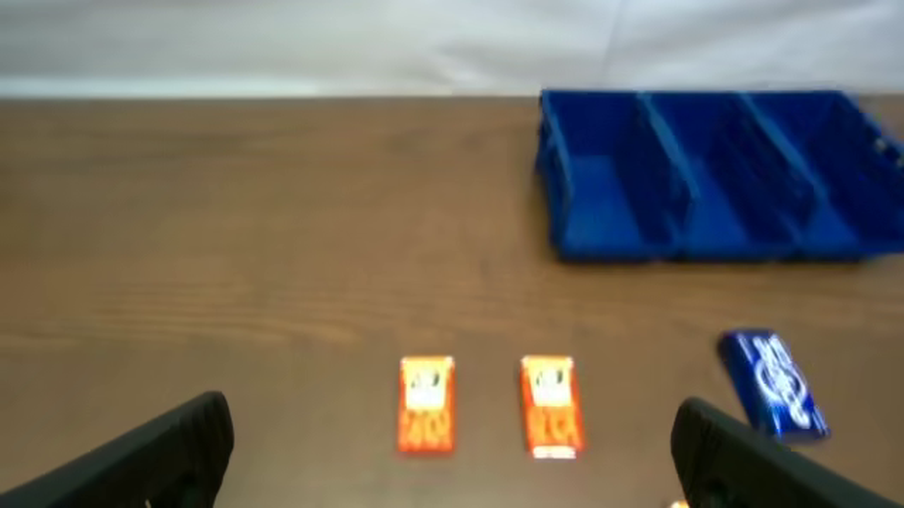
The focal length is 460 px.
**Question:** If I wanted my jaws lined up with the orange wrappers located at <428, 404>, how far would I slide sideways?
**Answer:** left by 0.020 meters

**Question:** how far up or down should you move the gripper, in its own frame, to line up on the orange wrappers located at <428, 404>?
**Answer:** down by 0.155 meters

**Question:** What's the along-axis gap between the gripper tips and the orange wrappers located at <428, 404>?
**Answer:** 0.161 meters

